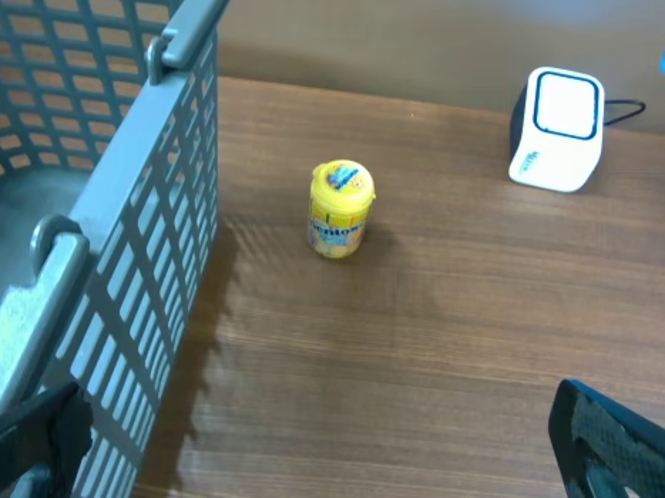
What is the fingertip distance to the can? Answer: Approx. 0.323 meters
